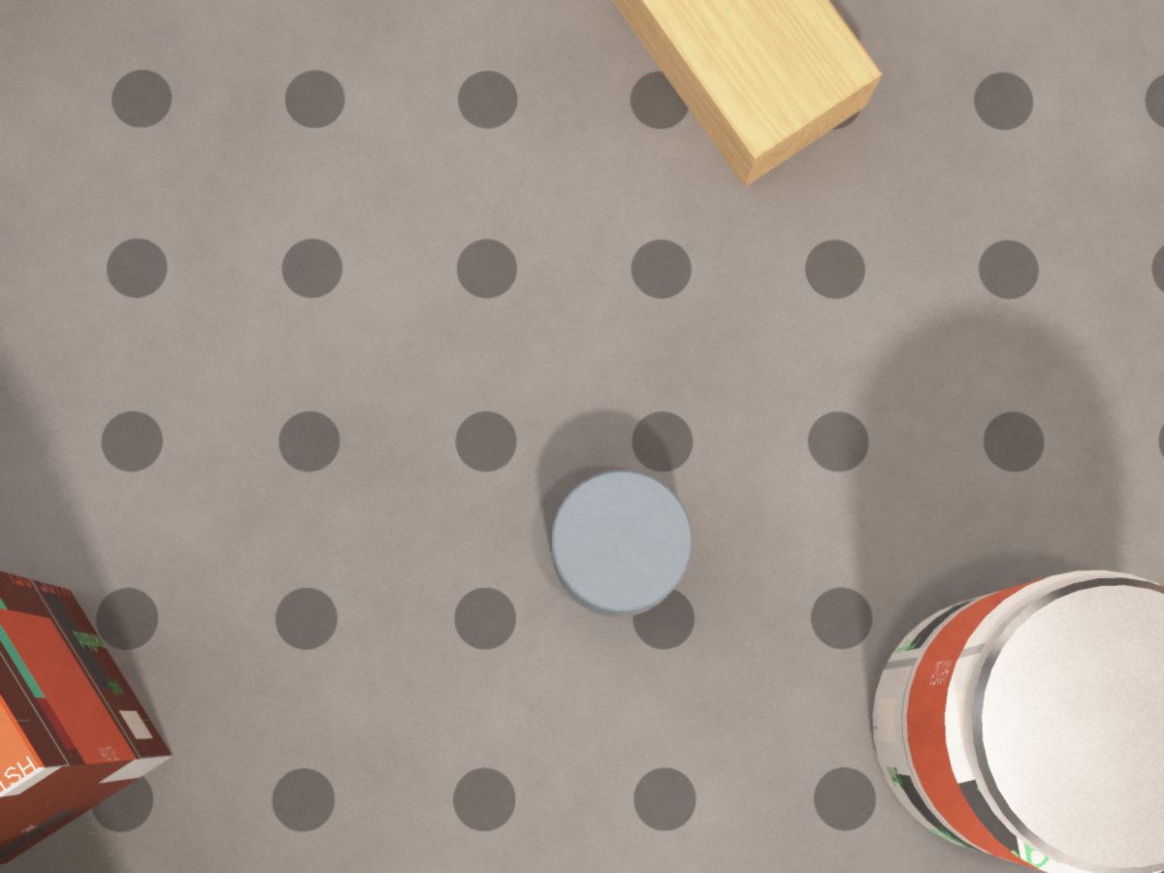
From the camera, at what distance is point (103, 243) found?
65.2cm

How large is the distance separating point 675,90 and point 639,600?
169mm

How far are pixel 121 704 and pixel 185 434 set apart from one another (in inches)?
3.53

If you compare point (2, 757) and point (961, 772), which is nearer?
point (2, 757)

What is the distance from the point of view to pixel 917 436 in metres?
0.647

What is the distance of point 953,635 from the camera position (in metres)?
0.542

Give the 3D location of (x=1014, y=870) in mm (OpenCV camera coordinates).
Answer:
(131, 132, 629)

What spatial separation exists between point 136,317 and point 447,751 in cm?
16.7

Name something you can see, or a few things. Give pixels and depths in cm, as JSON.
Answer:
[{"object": "cylinder", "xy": [621, 543], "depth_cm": 60.4}]

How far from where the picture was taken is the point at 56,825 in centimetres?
61.2

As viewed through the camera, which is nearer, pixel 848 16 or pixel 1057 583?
pixel 1057 583

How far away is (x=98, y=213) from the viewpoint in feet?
2.142

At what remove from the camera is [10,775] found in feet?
1.541

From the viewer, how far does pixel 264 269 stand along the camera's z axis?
2.137 ft

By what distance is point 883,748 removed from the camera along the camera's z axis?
614 mm

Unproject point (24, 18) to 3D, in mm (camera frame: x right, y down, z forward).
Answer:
(-178, -133, 661)

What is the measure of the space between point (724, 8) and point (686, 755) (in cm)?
22.8
